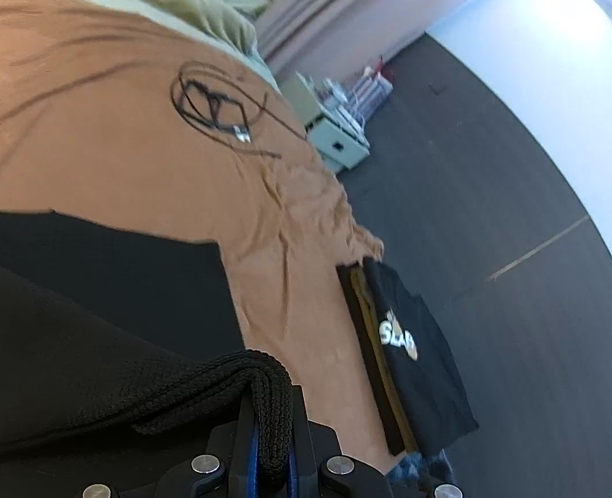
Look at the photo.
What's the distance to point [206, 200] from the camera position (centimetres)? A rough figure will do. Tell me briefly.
The range from the camera to point [206, 200] is 48 centimetres.
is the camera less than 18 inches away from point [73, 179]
yes
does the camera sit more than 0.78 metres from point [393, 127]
yes
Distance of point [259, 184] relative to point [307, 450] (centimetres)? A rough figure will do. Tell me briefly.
Point [259, 184] lies at a distance from point [307, 450] of about 58 centimetres.
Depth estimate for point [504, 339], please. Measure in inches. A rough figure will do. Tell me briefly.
Point [504, 339] appears at a camera distance of 49 inches.
